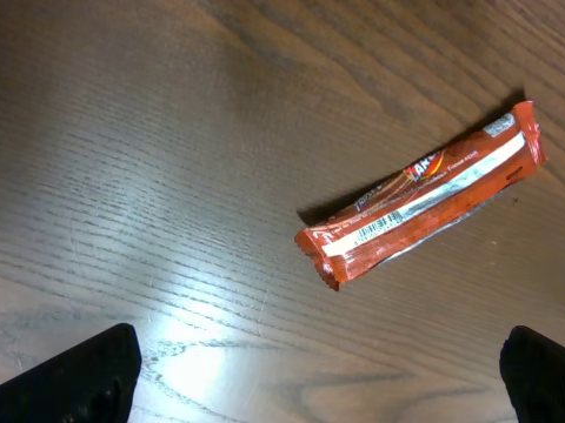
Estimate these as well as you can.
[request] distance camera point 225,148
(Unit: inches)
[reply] Close to 9.2 in.
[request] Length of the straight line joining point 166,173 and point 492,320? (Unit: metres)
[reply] About 0.278 m, straight-line.
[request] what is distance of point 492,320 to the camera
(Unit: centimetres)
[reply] Approximately 30.3 cm.
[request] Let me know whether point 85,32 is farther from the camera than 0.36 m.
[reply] nope
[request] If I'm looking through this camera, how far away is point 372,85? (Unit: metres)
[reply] That's 0.231 m.
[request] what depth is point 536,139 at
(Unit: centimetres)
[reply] Roughly 23.8 cm.
